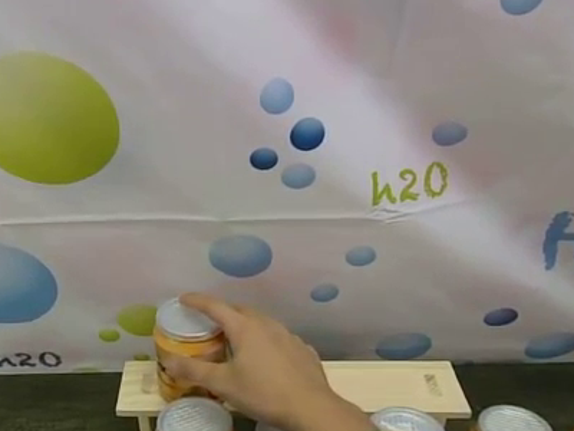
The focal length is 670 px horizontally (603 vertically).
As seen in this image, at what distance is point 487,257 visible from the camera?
0.680 metres

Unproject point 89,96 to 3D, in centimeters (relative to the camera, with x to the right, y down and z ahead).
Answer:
(-15.1, -10.1, 50.6)

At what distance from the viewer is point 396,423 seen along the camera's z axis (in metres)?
0.521

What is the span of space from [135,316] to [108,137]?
24.0 cm

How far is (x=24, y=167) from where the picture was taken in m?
0.544

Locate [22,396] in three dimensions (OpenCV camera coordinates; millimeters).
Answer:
(-293, 222, 704)

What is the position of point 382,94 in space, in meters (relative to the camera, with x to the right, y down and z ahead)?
(0.073, -0.106, 0.563)

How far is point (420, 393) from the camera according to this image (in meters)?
0.599

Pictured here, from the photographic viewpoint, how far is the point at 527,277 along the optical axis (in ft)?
2.316

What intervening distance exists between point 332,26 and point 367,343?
38.7 centimetres

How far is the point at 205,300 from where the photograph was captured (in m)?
0.523

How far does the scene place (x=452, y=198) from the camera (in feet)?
2.084

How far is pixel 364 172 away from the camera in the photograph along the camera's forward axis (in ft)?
1.915

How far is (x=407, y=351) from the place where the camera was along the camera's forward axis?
760 mm
